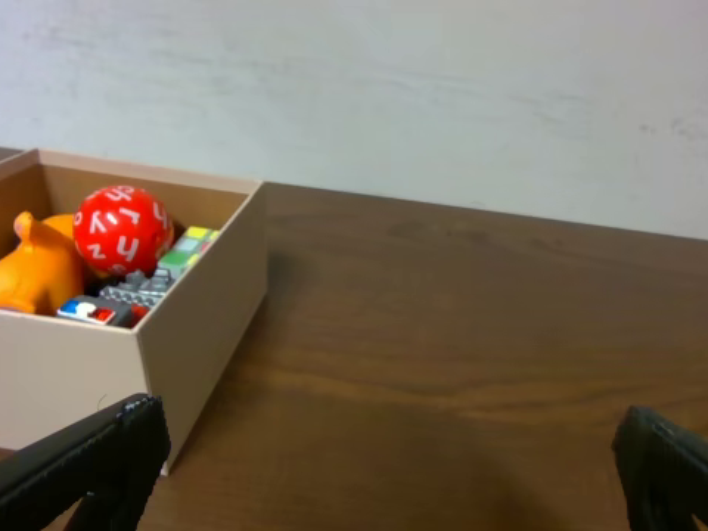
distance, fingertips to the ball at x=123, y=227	11.2 inches
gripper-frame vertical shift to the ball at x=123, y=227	1.5 inches down
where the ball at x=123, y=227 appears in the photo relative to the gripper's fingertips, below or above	above
